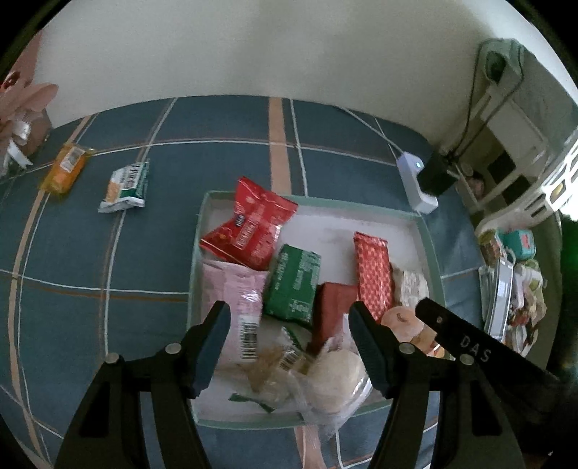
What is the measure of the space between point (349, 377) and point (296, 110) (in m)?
0.427

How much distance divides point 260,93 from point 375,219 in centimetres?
33.6

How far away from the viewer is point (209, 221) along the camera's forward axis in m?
0.234

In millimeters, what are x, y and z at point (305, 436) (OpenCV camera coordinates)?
(18, 194, 166)

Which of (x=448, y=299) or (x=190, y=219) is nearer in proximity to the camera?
(x=190, y=219)

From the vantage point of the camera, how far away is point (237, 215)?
0.651ft

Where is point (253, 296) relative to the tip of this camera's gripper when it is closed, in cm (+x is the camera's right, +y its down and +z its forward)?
(-2.9, 0.7, 5.7)

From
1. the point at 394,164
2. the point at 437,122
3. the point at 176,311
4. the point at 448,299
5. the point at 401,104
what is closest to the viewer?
the point at 176,311

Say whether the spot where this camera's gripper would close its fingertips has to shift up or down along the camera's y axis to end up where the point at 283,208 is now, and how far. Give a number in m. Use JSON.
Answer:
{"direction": "up", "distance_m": 0.076}

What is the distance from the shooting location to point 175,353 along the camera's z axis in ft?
0.219

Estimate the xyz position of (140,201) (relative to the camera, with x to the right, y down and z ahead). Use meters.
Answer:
(-0.172, -0.054, 0.213)

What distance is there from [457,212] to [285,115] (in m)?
0.398

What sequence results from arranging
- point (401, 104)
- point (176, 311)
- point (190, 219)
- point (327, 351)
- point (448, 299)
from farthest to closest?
point (401, 104) > point (448, 299) > point (190, 219) > point (176, 311) > point (327, 351)

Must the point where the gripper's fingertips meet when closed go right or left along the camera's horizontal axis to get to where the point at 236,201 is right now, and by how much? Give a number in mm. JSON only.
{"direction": "left", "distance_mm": 49}

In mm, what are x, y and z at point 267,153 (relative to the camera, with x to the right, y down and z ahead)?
(-30, -139, 303)

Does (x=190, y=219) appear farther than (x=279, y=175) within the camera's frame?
No

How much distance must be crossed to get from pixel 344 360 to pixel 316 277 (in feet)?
0.274

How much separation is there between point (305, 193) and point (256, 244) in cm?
11.5

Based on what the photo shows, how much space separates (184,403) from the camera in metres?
0.047

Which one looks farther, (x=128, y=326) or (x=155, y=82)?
(x=155, y=82)

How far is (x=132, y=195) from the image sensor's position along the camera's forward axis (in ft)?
0.673

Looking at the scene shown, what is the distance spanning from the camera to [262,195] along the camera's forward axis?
0.737 ft

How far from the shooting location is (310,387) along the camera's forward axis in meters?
0.145

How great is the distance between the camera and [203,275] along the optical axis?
0.193m

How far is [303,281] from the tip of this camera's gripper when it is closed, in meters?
0.077

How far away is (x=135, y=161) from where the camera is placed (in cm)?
25.4
